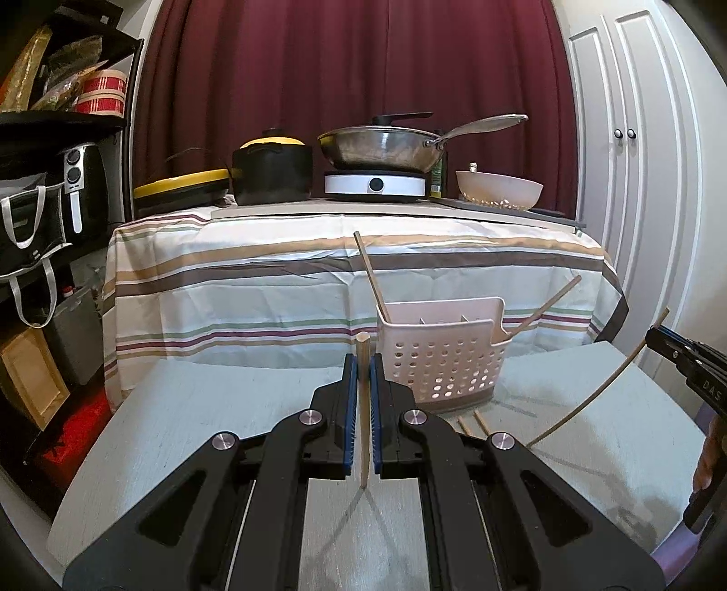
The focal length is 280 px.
Query: Has point (294, 355) got more than 700mm of space between it and the camera?
Result: Nope
Query: Please report the distance between the lens and point (151, 270). No need to be exact. Tell me briefly.
Result: 513mm or so.
Query: how far away is point (337, 273) from the camera in this shot
No need to be exact. Answer in a sentence.
Result: It's 507mm away.
Query: Give the depth of point (462, 115) relative to the camera. No need to be exact. Tell me briefly.
Result: 873mm.
Query: how far point (462, 115) from point (337, 273)
No need to be exact. Tell me briefly.
Result: Around 859mm, point to point.
Query: How far into the scene is point (527, 357), counting from the camera? No need to be exact. Tell me briefly.
Result: 481mm from the camera.
Query: Need to know the nearer one: point (562, 224) or point (385, 240). Answer in a sentence.
Result: Point (385, 240) is closer to the camera.
